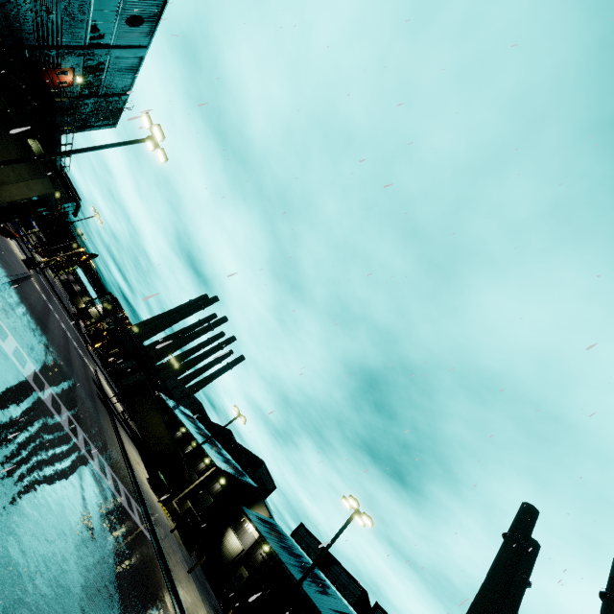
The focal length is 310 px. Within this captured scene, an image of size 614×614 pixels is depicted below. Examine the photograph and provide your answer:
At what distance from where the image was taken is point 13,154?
19.2 meters

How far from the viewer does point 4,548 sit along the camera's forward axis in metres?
5.71

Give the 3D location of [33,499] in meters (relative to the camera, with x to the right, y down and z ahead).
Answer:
(-6.87, 4.82, 7.70)

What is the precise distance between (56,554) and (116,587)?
3341mm

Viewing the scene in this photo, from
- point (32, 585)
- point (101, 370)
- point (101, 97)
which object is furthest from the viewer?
point (101, 370)

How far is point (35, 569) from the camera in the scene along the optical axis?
20.4 ft

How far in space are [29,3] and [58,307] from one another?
46.1m

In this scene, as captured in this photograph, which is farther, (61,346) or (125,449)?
(61,346)

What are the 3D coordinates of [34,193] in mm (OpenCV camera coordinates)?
(-17615, -7337, 19812)

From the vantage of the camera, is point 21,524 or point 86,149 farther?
point 86,149

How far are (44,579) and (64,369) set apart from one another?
20.5 metres

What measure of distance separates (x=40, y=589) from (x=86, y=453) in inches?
418

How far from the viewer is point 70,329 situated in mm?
48125

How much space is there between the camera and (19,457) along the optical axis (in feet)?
27.3

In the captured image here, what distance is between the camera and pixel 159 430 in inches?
1403

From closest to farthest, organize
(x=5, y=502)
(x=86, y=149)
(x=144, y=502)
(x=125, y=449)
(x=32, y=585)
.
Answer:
(x=32, y=585), (x=5, y=502), (x=86, y=149), (x=144, y=502), (x=125, y=449)

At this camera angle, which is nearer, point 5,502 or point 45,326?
point 5,502

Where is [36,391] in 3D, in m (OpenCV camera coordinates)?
(-11.57, 3.64, 13.15)

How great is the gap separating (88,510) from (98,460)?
6.57 meters

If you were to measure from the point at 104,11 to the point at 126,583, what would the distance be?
2885 centimetres

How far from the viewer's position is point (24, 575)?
19.0ft

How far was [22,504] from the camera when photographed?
23.4 ft

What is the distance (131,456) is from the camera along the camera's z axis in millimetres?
27016
